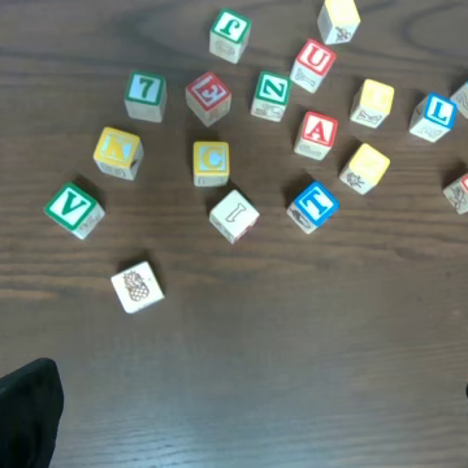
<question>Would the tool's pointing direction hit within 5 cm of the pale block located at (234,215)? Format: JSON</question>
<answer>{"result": false}</answer>
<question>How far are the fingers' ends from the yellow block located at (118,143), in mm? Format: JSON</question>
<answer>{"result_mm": 298}</answer>
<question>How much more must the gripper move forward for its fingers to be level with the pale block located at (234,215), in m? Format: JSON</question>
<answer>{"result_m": 0.250}</answer>
